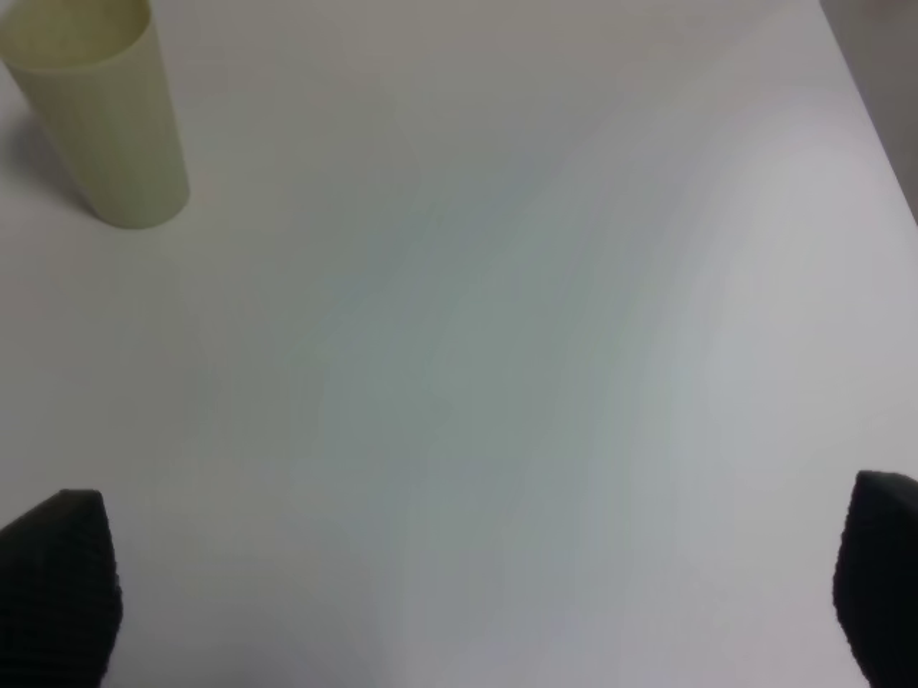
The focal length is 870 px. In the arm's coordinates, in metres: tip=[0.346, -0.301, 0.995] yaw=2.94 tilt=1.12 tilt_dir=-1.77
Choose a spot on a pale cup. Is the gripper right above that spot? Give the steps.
Pale cup: pixel (101, 116)
Spot straight below the gripper: below the picture
Offset right in the picture: about -0.155 m
Offset up in the picture: about 0.284 m
Picture right, in the arm's axes = (cos(yaw), sin(yaw)) = (cos(2.94), sin(2.94)) = (-0.980, 0.200)
Picture up, in the arm's axes = (-sin(yaw), cos(yaw)) = (-0.200, -0.980)
Move = offset right * picture right + offset up * picture up = -0.155 * (-0.980, 0.200) + 0.284 * (-0.200, -0.980) = (0.095, -0.309) m
Target = tip + move = (0.346, -0.301) + (0.095, -0.309) = (0.441, -0.610) m
Distance to move = sqrt(0.095^2 + (-0.309)^2) = 0.323 m
Lined up (within 0.02 m)? 0.323 >= 0.02, so no
